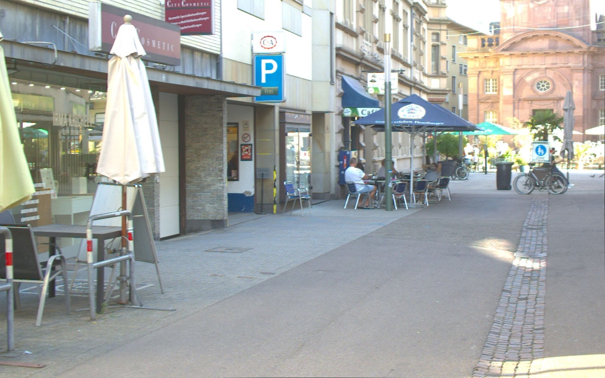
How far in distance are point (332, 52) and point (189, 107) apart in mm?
9502

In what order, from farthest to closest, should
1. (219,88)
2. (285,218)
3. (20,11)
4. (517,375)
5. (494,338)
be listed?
(285,218)
(219,88)
(20,11)
(494,338)
(517,375)

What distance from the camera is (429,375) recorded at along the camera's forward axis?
766 centimetres

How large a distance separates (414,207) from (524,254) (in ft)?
38.1

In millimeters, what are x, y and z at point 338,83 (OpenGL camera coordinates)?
(1053, 2782, -29839)

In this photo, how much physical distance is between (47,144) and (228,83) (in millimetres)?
3227

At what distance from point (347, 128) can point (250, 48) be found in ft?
34.1

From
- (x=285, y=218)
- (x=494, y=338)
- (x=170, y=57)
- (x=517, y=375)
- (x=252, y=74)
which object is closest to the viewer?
(x=517, y=375)

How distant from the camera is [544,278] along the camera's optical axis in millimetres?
14181

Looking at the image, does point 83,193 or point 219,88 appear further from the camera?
point 219,88

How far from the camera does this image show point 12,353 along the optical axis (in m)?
8.26

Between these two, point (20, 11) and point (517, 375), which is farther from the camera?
point (20, 11)

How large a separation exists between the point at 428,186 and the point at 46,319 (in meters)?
21.5

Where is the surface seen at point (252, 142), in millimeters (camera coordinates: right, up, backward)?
(-1144, 1001, -25634)

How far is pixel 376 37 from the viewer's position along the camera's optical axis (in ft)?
126

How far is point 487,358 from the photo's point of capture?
8404mm

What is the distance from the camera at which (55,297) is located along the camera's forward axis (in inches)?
438

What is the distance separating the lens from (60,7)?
44.9 feet

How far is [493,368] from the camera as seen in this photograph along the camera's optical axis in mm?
8053

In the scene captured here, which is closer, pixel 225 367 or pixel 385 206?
pixel 225 367

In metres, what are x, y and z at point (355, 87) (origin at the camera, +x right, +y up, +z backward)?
(1.69, 3.00, -33.34)

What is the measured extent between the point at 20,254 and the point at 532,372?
3.89m

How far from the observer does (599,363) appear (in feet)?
26.8
